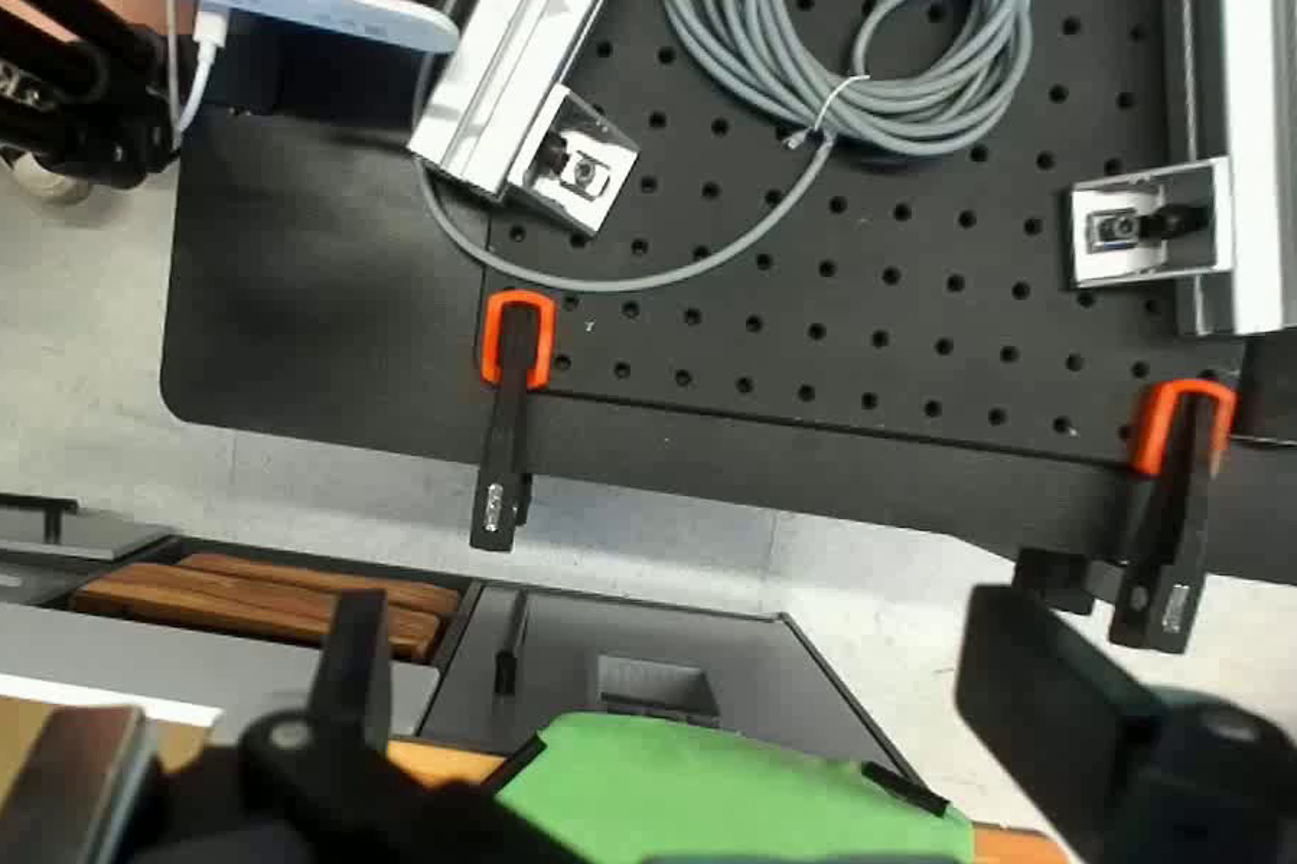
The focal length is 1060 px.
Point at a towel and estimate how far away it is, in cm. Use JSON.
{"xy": [720, 796], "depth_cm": 59.8}
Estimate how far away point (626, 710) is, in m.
0.808
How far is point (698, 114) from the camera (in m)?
0.426
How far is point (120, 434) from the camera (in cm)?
124.3
